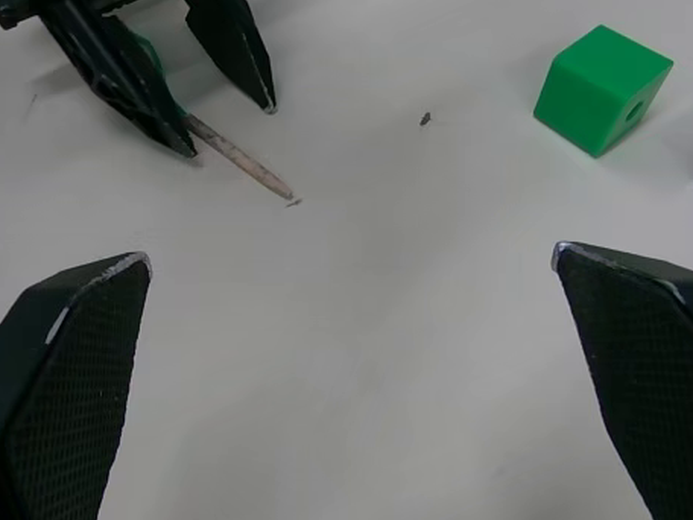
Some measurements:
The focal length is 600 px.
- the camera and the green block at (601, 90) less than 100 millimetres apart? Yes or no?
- no
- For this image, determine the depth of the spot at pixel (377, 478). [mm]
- It's about 149 millimetres away.
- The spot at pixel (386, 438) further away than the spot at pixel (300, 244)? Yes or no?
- no
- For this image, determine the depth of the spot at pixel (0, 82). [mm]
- Estimated at 228 millimetres.
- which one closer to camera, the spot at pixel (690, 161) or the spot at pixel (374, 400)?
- Looks like the spot at pixel (374, 400).
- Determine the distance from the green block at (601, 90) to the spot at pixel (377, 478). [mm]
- approx 140 millimetres
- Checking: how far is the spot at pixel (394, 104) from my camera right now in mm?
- I'd say 226 millimetres.
